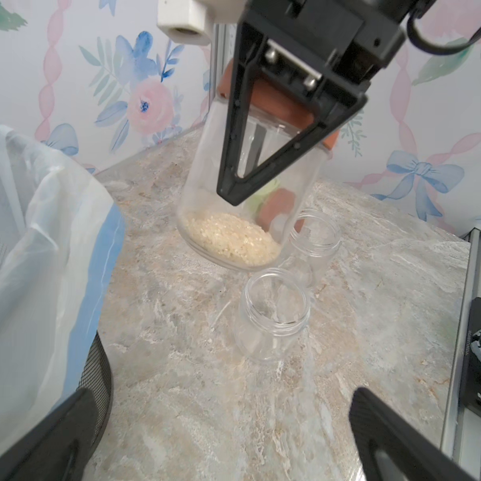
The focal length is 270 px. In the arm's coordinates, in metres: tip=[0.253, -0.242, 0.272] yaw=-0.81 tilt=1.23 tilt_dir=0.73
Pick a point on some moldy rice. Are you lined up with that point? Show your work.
Moldy rice: pixel (232, 241)
Where the gripper would land if it went straight down: (206, 477)
Gap right in the picture ≈ 0.008 m
Gap up in the picture ≈ 0.100 m
Picture right, in the arm's axes = (cos(yaw), sin(yaw)) = (cos(-0.81), sin(-0.81)) = (0.689, -0.724)
Picture up, in the arm's axes = (-sin(yaw), cos(yaw)) = (0.724, 0.689)
Move = gap right × picture right + gap up × picture up = 0.008 × (0.689, -0.724) + 0.100 × (0.724, 0.689) = (0.078, 0.063) m
New position = tip + move = (0.253, -0.242) + (0.078, 0.063) = (0.331, -0.179) m
Length of the move = √(0.078² + 0.063²) = 0.100 m
Lined up (within 0.02 m)? 0.100 ≥ 0.02, so no
